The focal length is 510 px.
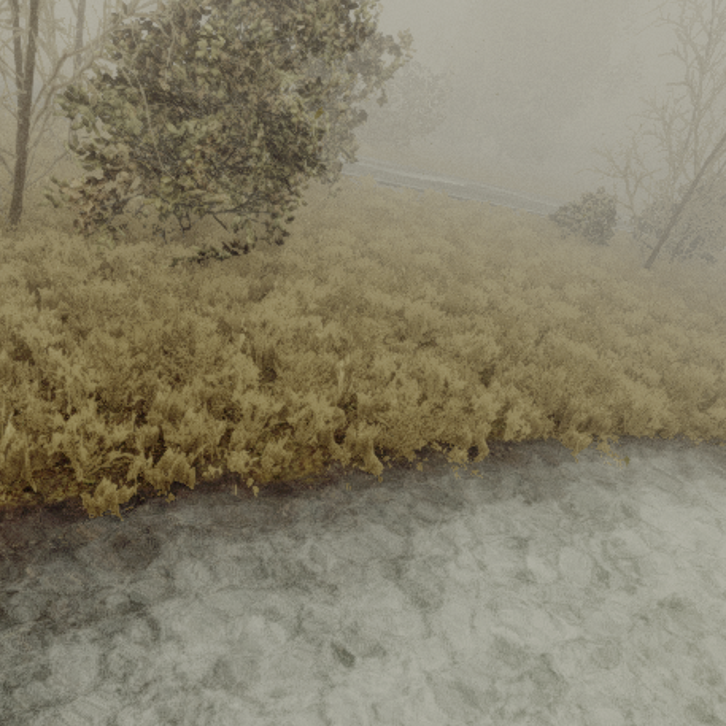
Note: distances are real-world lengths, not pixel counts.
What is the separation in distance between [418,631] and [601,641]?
63.8 inches

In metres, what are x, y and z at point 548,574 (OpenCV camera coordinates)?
(1.70, 1.91, 4.87)

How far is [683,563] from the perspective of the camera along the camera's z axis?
5.52 m

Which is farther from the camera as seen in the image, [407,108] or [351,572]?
[407,108]

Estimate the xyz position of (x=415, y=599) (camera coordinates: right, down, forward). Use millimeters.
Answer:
(412, 1871, 4247)

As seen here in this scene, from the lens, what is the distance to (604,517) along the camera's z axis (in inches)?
226

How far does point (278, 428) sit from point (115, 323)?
239cm

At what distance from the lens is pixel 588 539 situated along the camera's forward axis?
17.7 feet

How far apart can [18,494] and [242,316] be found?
3.11m

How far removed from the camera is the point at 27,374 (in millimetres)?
4989

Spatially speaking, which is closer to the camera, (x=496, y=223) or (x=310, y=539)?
(x=310, y=539)

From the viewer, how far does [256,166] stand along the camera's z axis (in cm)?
725

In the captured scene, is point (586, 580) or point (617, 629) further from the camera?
point (586, 580)

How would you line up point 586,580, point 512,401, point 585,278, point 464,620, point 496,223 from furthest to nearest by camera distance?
1. point 496,223
2. point 585,278
3. point 512,401
4. point 586,580
5. point 464,620

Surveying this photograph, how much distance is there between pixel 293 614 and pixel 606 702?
2.42 metres

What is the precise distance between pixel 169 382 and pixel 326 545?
2.49 m

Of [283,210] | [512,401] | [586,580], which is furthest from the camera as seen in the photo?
[283,210]

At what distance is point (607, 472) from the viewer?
6.45 metres

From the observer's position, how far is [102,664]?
10.7 feet

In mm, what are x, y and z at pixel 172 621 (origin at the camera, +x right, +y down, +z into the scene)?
(-1291, 1727, 3555)

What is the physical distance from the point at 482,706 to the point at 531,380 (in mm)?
4048

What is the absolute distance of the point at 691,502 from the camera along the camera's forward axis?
6.42 m
